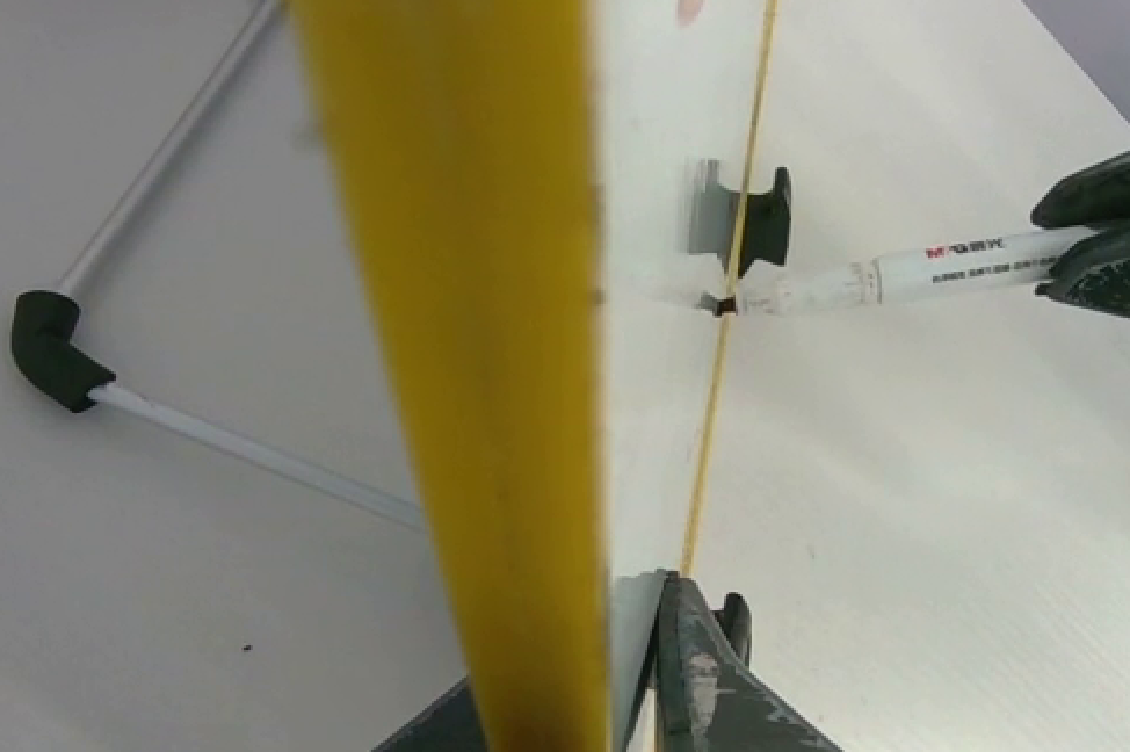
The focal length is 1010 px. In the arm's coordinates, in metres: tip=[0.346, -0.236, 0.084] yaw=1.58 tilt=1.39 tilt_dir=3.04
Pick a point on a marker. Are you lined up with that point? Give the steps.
Marker: at (945, 265)
Spot straight below the gripper: (410, 705)
Error right in the image ≈ 0.066 m
Error up in the image ≈ 0.073 m
Image right, in the arm's axes = (cos(yaw), sin(yaw)) = (cos(1.58), sin(1.58)) = (-0.009, 1.000)
Image up, in the arm's axes = (-sin(yaw), cos(yaw)) = (-1.000, -0.009)
Move = error right × image right + error up × image up = 0.066 × (-0.009, 1.000) + 0.073 × (-1.000, -0.009) = (-0.074, 0.065) m
New position = tip + move = (0.346, -0.236) + (-0.074, 0.065) = (0.272, -0.171) m
Length of the move = √((-0.074)² + 0.065²) = 0.098 m
Lined up (within 0.02 m)? 0.098 ≥ 0.02, so no
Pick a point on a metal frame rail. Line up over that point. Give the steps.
Metal frame rail: at (179, 140)
Spot straight below the gripper: (410, 705)
Error right in the image ≈ -0.070 m
Error up in the image ≈ 0.120 m
Image right, in the arm's axes = (cos(yaw), sin(yaw)) = (cos(1.58), sin(1.58)) = (-0.009, 1.000)
Image up, in the arm's axes = (-sin(yaw), cos(yaw)) = (-1.000, -0.009)
Move = error right × image right + error up × image up = -0.070 × (-0.009, 1.000) + 0.120 × (-1.000, -0.009) = (-0.119, -0.071) m
New position = tip + move = (0.346, -0.236) + (-0.119, -0.071) = (0.227, -0.307) m
Length of the move = √((-0.119)² + (-0.071)²) = 0.139 m
Already lined up (within 0.02 m)? 0.139 ≥ 0.02, so no
